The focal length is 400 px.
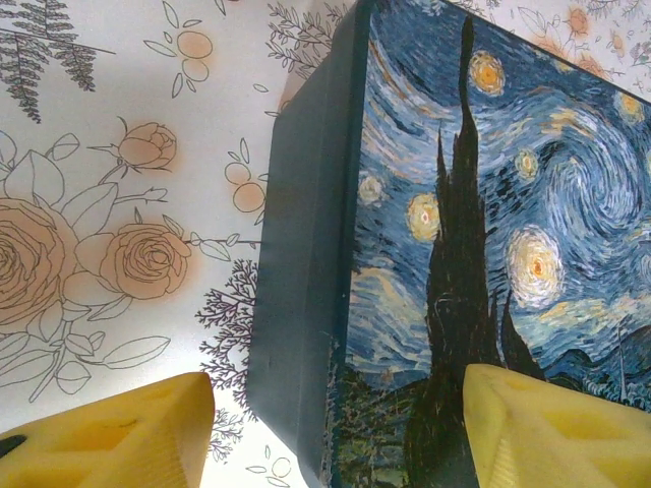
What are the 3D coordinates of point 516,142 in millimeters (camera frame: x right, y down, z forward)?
(53, -29, 111)

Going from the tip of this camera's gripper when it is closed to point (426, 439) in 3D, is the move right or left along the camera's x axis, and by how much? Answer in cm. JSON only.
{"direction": "right", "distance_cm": 2.1}

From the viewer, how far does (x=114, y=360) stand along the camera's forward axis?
0.127 meters

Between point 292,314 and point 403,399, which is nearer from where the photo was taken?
point 403,399

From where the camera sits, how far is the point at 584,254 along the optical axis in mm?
119

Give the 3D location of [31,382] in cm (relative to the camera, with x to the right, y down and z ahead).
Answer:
(-8.9, 4.1, 11.7)

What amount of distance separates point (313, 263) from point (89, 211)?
3.17 inches

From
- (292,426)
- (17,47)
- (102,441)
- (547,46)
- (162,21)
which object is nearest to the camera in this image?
(102,441)

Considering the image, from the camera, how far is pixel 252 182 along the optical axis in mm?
154

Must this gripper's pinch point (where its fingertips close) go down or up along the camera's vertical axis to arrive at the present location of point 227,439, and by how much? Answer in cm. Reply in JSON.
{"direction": "down", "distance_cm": 3.5}

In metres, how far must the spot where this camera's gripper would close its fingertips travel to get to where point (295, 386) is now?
0.016

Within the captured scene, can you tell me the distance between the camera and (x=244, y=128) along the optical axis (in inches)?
6.09

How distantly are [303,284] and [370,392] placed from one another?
0.111ft

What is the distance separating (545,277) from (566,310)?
0.012 m

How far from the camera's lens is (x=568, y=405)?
71 mm

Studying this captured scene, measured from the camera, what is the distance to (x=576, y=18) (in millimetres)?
264

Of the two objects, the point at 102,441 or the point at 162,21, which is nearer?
the point at 102,441

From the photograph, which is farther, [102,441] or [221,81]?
[221,81]

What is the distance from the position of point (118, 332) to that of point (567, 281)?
140mm

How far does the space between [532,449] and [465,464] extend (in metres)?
0.040

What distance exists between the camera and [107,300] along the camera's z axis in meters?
0.128

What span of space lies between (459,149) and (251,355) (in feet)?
0.324

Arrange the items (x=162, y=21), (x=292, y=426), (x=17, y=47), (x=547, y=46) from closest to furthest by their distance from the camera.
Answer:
(x=292, y=426) → (x=17, y=47) → (x=162, y=21) → (x=547, y=46)

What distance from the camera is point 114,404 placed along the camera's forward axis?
0.075 meters

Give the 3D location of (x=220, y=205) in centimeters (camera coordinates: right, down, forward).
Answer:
(-4.0, -1.4, 14.7)

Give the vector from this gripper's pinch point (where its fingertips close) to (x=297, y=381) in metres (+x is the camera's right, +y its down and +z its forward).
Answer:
(-0.010, 0.002, 0.010)

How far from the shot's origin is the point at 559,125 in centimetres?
12.0
